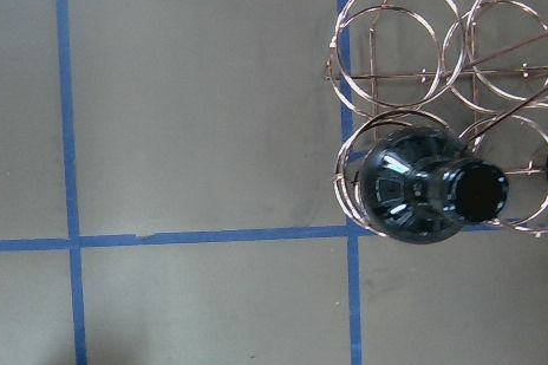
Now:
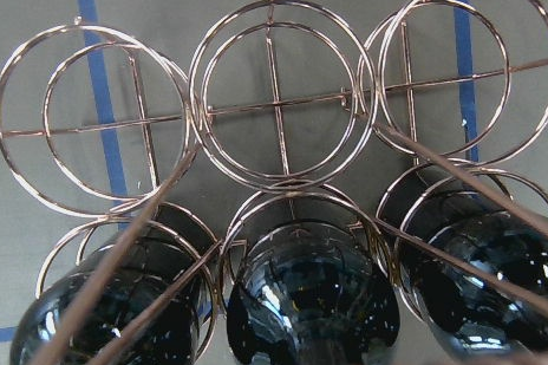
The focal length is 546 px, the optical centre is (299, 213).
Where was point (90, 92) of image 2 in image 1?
[336, 53]
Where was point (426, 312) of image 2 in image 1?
out of view
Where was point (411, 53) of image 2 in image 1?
out of view
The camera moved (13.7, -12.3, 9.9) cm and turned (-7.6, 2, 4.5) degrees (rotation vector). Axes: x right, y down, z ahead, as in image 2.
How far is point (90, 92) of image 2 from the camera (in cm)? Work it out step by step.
Same point in image 1: (336, 53)
Lens distortion: small
Without the rotation = (336, 53) rotated by (7.6, -2, -4.5) degrees = (302, -31)
Parallax in x = 302 - 90 = 212 px
Pixels from centre = 302 - 299 = 3 px
Depth = (focal length × move right - pixels from centre × move ahead) / parallax = (546 × 13.7 - 3 × 9.9) / 212 = (7480.2 - 29.7) / 212 = 7450.5 / 212 = 35.1 cm
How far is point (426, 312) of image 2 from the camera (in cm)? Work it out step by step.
Same point in image 1: out of view, so can't triangulate
Depth by eye ≈ 24.4 cm
